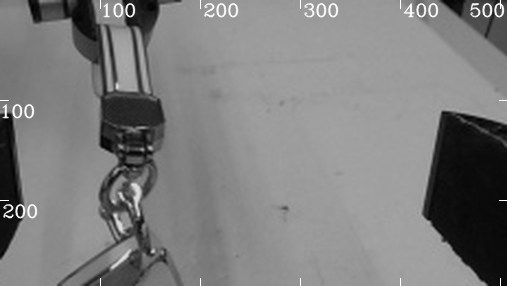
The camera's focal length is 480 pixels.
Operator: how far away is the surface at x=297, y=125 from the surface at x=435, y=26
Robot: 0.304 m.
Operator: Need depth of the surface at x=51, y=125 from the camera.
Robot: 0.349 m.
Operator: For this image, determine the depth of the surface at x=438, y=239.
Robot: 0.334 m.
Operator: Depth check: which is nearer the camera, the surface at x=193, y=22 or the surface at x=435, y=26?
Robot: The surface at x=193, y=22.
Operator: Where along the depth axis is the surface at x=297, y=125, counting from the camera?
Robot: 0.396 m.
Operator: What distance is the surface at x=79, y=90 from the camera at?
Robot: 0.384 m.
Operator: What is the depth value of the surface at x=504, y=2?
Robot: 2.355 m.
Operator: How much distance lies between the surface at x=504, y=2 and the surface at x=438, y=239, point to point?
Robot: 2.367 m.
